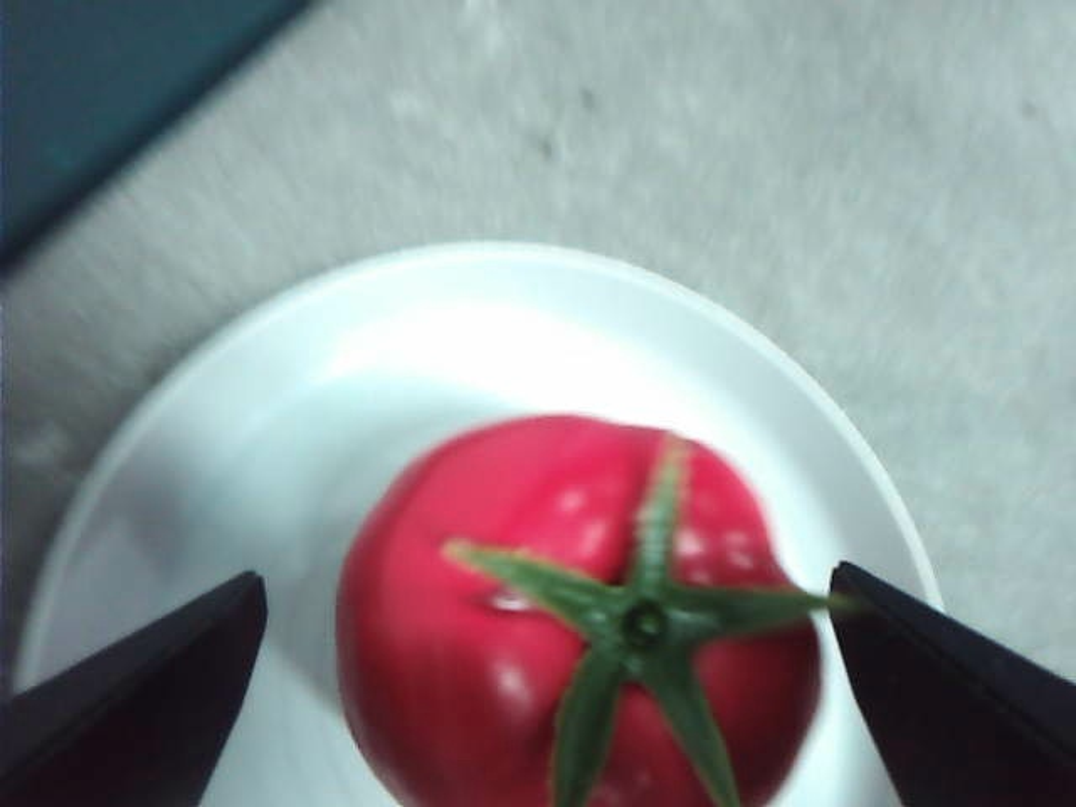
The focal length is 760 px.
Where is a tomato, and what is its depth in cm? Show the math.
Position in the image: (461, 654)
Edges: (337, 611), (807, 611)
Span in pixels = 807 − 337 = 470 px
Physical span ≈ 7.3 cm
Distance from the camera = focal length × physical span / span in pixels = 760 × 7.3 / 470 = 11.8 cm
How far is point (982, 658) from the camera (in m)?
0.090
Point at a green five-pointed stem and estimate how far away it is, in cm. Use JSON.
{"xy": [644, 626], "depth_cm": 10.5}
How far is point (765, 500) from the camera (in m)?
0.194
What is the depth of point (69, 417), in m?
0.170
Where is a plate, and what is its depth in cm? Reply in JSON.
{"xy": [253, 463], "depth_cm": 17.0}
